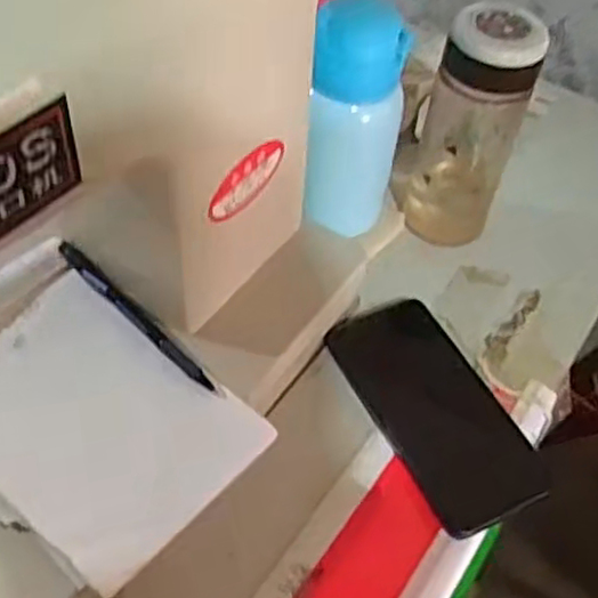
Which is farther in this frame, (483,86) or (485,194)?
(485,194)

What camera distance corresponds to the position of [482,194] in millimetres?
599

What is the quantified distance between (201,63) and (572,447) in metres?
0.863

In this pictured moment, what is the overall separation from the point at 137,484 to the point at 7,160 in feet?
0.637

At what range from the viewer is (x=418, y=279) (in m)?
0.612

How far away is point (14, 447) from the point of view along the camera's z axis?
0.430 metres

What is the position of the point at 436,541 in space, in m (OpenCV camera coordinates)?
(0.082, 0.145, 0.479)

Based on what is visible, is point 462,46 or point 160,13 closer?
point 160,13

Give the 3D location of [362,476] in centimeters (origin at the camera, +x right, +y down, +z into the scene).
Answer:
(3.9, 11.1, 50.1)

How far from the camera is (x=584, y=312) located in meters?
0.606

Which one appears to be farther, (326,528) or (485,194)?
(485,194)

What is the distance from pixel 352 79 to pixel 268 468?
0.262 meters

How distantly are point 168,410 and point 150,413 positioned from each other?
10 mm

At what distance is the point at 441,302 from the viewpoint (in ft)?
1.964

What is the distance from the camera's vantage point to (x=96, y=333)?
471 millimetres

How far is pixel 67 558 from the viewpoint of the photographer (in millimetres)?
398

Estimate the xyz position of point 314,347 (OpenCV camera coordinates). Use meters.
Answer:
(0.010, 0.033, 0.546)

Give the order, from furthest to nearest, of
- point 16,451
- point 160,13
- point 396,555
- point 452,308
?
point 452,308 → point 396,555 → point 16,451 → point 160,13

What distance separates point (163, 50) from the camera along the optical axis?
0.359m

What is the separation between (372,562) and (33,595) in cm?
19.0

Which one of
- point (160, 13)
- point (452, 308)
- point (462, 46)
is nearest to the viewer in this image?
point (160, 13)

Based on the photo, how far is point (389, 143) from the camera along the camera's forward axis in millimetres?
578

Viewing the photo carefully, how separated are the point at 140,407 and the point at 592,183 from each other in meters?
0.461
